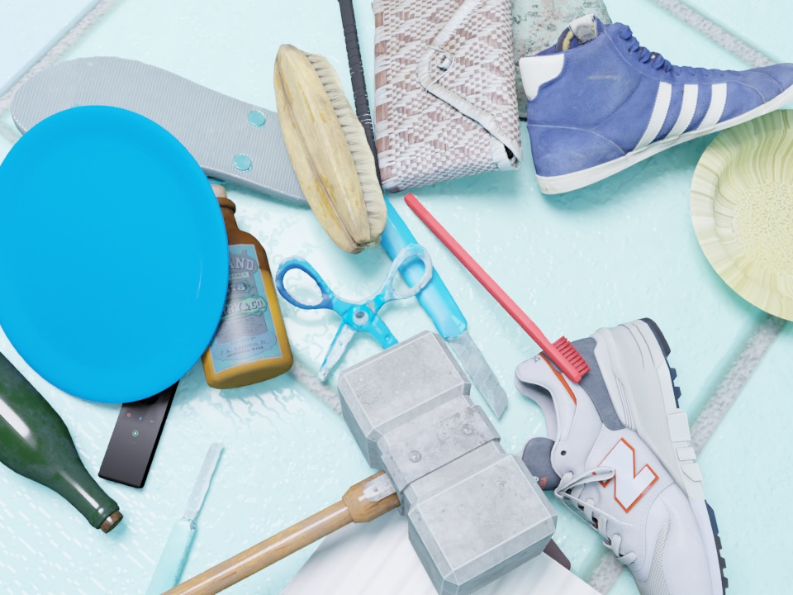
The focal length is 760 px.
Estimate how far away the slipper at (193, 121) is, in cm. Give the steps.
Edge pixels: (9, 108), (299, 183)
Physical size parallel to the image plane ~ 25.3 cm
Size in pixels = sqrt((299 - 9)**2 + (183 - 108)**2) = 300 px
Depth = focal length * physical size / size in pixels = 760 * 25.3 / 300 = 64.1 cm
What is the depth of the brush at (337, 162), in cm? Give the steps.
Edge pixels: (288, 44), (363, 249)
Physical size parallel to the image plane ~ 17.4 cm
Size in pixels = sqrt((363 - 288)**2 + (249 - 44)**2) = 218 px
Depth = focal length * physical size / size in pixels = 760 * 17.4 / 218 = 60.7 cm
